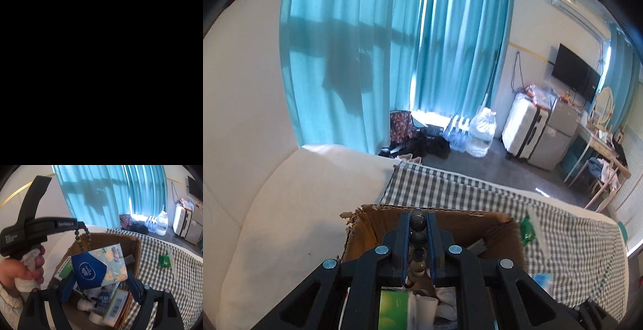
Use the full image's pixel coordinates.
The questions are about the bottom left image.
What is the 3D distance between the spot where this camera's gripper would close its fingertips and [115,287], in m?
0.13

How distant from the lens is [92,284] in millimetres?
97

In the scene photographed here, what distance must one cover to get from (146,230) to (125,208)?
68.0cm

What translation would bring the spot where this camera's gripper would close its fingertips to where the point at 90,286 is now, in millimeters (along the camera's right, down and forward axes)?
(-16, 12, -32)

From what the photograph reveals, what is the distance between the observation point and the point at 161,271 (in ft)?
0.79

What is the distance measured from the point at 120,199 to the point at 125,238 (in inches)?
56.79

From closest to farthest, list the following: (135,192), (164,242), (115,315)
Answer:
(115,315), (164,242), (135,192)

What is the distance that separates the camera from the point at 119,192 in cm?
116.4

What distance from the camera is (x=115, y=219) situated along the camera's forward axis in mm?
1192

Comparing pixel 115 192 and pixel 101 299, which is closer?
pixel 101 299

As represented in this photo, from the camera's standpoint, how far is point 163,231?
1.06 meters

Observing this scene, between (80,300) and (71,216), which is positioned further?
(71,216)

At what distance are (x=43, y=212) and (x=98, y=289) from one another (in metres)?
0.57

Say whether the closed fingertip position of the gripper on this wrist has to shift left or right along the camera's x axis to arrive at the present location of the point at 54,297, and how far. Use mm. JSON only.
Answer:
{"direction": "left", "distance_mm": 46}

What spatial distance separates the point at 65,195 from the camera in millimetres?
513

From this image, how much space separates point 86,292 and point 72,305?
0.306 feet

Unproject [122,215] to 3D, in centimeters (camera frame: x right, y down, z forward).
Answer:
(42.2, -69.6, 141.0)

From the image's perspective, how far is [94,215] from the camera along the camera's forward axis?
0.84 metres

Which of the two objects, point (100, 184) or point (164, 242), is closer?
point (164, 242)

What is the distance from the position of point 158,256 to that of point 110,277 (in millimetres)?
299

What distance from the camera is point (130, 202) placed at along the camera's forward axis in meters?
1.53

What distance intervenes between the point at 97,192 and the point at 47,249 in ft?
2.54

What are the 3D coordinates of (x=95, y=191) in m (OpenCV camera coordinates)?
(-0.064, -0.658, 0.688)

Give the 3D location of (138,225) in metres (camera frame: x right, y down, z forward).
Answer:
(0.711, -0.475, 1.319)

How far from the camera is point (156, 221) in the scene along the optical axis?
3.650 ft

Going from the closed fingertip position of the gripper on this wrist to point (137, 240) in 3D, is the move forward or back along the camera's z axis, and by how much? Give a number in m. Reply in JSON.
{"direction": "forward", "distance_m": 0.074}

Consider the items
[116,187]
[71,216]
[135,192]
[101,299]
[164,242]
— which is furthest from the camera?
[135,192]
